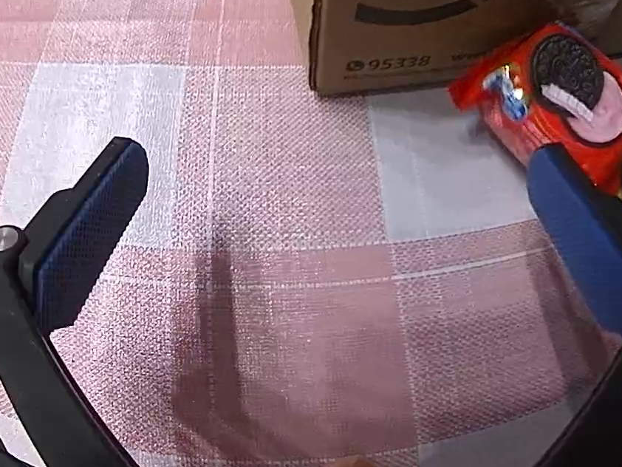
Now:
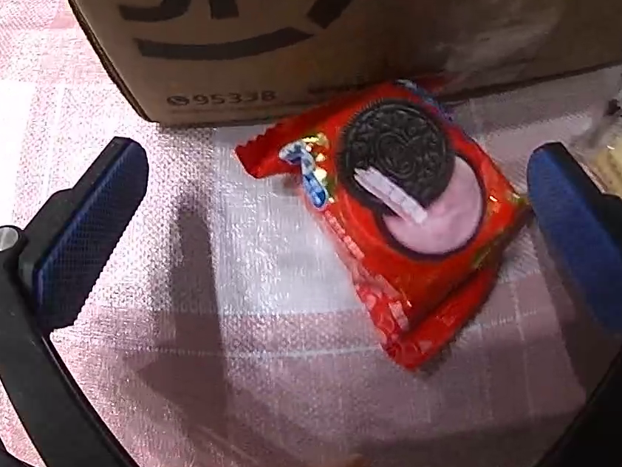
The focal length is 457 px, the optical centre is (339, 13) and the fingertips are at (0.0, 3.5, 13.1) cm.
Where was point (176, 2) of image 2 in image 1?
out of view
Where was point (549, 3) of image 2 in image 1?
out of view
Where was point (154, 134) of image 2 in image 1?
[314, 103]
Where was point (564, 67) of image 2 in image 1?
[610, 51]
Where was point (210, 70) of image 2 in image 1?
[394, 36]
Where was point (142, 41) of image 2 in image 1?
[363, 6]
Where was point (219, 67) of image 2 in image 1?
[402, 32]
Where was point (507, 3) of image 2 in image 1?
out of view
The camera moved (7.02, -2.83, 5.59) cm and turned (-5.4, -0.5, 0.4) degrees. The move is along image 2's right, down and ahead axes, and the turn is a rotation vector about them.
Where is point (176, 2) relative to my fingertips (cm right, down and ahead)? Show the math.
Match in image 1: out of view, so can't triangulate
Depth by eye ~ 11.3 cm
Right of the camera ~ -4.2 cm
Down from the camera ~ -0.3 cm
From the fingertips = (right, down, depth) - fingertips = (-4.2, -0.3, 11.3) - (0.0, 3.5, 13.1) = (-4.2, -3.8, -1.8) cm
Between the fingers? no
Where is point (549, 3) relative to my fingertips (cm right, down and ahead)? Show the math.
Match in image 1: out of view, so can't triangulate
Depth by eye ~ 14.3 cm
Right of the camera ~ 7.1 cm
Down from the camera ~ -0.3 cm
From the fingertips = (right, down, depth) - fingertips = (7.1, -0.3, 14.3) - (0.0, 3.5, 13.1) = (7.1, -3.8, 1.2) cm
Between the fingers? no
